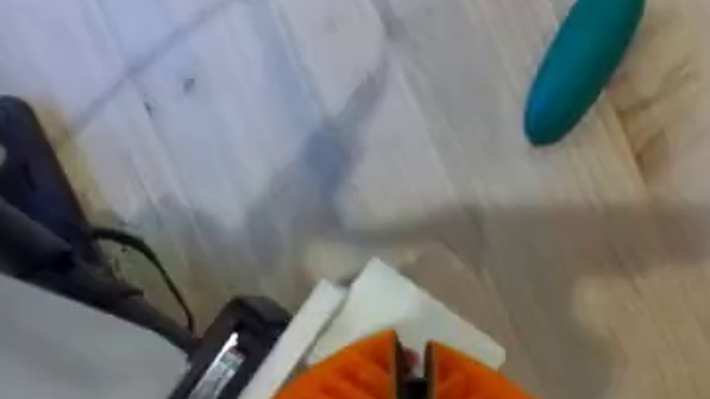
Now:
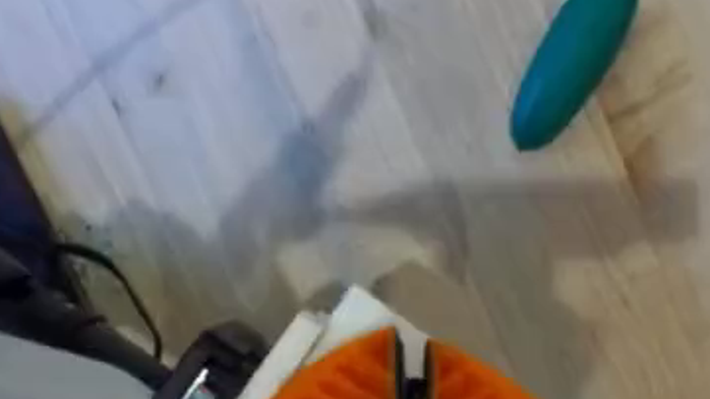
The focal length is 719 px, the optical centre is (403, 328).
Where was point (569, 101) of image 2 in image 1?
[580, 96]
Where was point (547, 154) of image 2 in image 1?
[560, 148]
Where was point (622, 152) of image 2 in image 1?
[632, 146]
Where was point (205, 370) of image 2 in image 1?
[235, 334]
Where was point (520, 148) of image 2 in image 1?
[534, 143]
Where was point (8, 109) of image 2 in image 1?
[48, 113]
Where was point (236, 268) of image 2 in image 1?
[261, 261]
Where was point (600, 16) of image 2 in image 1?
[609, 15]
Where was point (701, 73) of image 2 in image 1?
[708, 70]
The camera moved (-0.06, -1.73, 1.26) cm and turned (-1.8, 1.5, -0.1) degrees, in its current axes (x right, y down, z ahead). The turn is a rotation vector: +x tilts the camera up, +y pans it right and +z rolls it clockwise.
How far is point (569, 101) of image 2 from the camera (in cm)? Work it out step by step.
In image 1: (580, 96)
Lens distortion: small
With the camera's turn undone = (580, 96) rotated by (1.8, -1.5, 0.1) degrees = (562, 73)
Disparity in y = 73 − 101 = -28 px
Pixels from centre = 73 − 328 = -255 px
Depth = (focal length × move down − pixels from centre × move ahead) / disparity = (719 × (-1.73) − (-255) × 1.26) / (-28) = (-1243.87 − (-321.3)) / (-28) = -922.57 / (-28) = 32.9 cm
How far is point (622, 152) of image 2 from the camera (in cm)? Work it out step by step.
In image 1: (632, 146)
Lens distortion: small
With the camera's turn undone = (632, 146) rotated by (1.8, -1.5, 0.1) degrees = (614, 124)
Disparity in y = 124 − 152 = -28 px
Pixels from centre = 124 − 328 = -204 px
Depth = (focal length × move down − pixels from centre × move ahead) / disparity = (719 × (-1.73) − (-204) × 1.26) / (-28) = (-1243.87 − (-257.04)) / (-28) = -986.83 / (-28) = 35.2 cm
